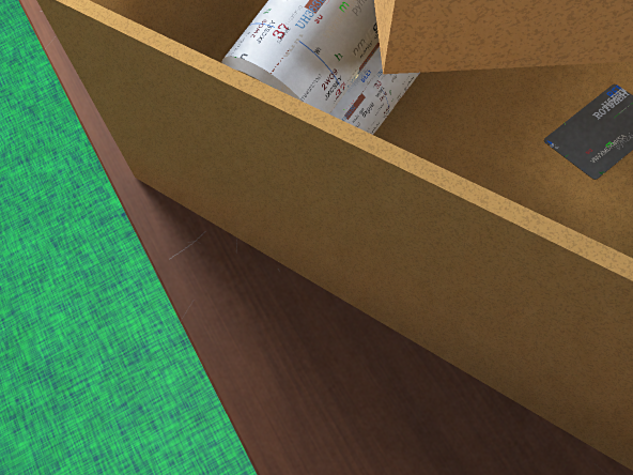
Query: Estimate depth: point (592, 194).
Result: approximately 0.581 meters
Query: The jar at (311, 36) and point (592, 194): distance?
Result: approximately 0.265 meters
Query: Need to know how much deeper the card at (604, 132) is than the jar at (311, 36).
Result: approximately 0.134 meters
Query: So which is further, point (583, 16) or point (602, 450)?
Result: point (602, 450)
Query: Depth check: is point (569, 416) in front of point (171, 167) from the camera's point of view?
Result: yes
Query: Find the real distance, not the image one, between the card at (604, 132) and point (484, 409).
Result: approximately 0.257 meters
